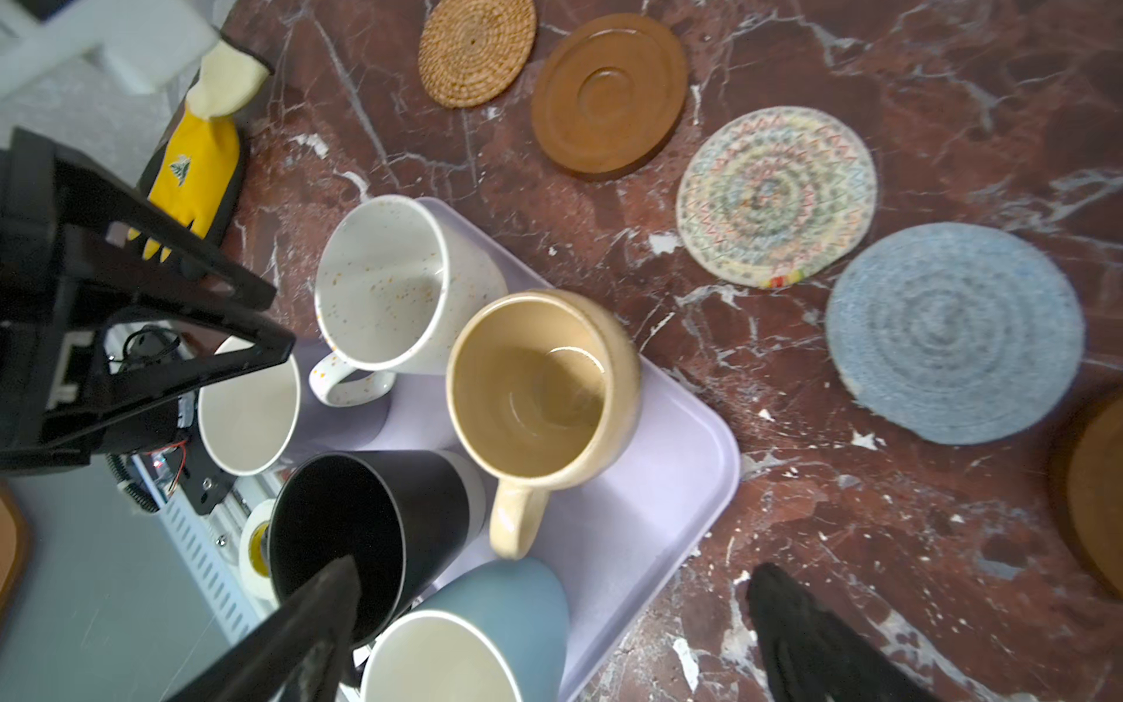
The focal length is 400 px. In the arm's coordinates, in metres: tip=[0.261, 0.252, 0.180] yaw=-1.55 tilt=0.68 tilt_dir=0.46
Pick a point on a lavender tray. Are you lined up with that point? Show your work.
Lavender tray: at (626, 525)
Spot straight below the gripper: (634, 476)
Gap right in the image ≈ -0.006 m
Gap up in the image ≈ -0.028 m
Image right, in the arm's axes = (cos(yaw), sin(yaw)) = (cos(-1.55), sin(-1.55)) = (0.021, -1.000)
Image up, in the arm's axes = (-sin(yaw), cos(yaw)) = (1.000, 0.021)
Move = gap right × image right + gap up × image up = -0.006 × (0.021, -1.000) + (-0.028) × (1.000, 0.021) = (-0.028, 0.005) m
New position = tip + move = (0.261, 0.252) + (-0.028, 0.005) = (0.233, 0.257) m
Distance to move = √((-0.028)² + 0.005²) = 0.028 m
Lined up (within 0.02 m)? 0.028 ≥ 0.02, so no
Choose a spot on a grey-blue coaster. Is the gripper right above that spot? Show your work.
Grey-blue coaster: at (953, 310)
Spot straight below the gripper: (634, 476)
Gap right in the image ≈ 0.168 m
Gap up in the image ≈ 0.089 m
Image right, in the arm's axes = (cos(yaw), sin(yaw)) = (cos(-1.55), sin(-1.55)) = (0.021, -1.000)
Image up, in the arm's axes = (-sin(yaw), cos(yaw)) = (1.000, 0.021)
Move = gap right × image right + gap up × image up = 0.168 × (0.021, -1.000) + 0.089 × (1.000, 0.021) = (0.093, -0.166) m
New position = tip + move = (0.261, 0.252) + (0.093, -0.166) = (0.354, 0.086) m
Distance to move = √(0.093² + (-0.166)²) = 0.190 m
Lined up (within 0.02 m)? 0.190 ≥ 0.02, so no
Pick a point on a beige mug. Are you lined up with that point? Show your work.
Beige mug: at (544, 364)
Spot straight below the gripper: (634, 476)
Gap right in the image ≈ -0.054 m
Gap up in the image ≈ 0.066 m
Image right, in the arm's axes = (cos(yaw), sin(yaw)) = (cos(-1.55), sin(-1.55)) = (0.021, -1.000)
Image up, in the arm's axes = (-sin(yaw), cos(yaw)) = (1.000, 0.021)
Move = gap right × image right + gap up × image up = -0.054 × (0.021, -1.000) + 0.066 × (1.000, 0.021) = (0.065, 0.055) m
New position = tip + move = (0.261, 0.252) + (0.065, 0.055) = (0.326, 0.307) m
Distance to move = √(0.065² + 0.055²) = 0.085 m
Lined up (within 0.02 m)? 0.085 ≥ 0.02, so no
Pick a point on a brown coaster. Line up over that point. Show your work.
Brown coaster: at (477, 37)
Spot straight below the gripper: (634, 476)
Gap right in the image ≈ -0.117 m
Gap up in the image ≈ 0.320 m
Image right, in the arm's axes = (cos(yaw), sin(yaw)) = (cos(-1.55), sin(-1.55)) = (0.021, -1.000)
Image up, in the arm's axes = (-sin(yaw), cos(yaw)) = (1.000, 0.021)
Move = gap right × image right + gap up × image up = -0.117 × (0.021, -1.000) + 0.320 × (1.000, 0.021) = (0.318, 0.124) m
New position = tip + move = (0.261, 0.252) + (0.318, 0.124) = (0.579, 0.376) m
Distance to move = √(0.318² + 0.124²) = 0.341 m
Lined up before the move (within 0.02 m)? 0.341 ≥ 0.02, so no
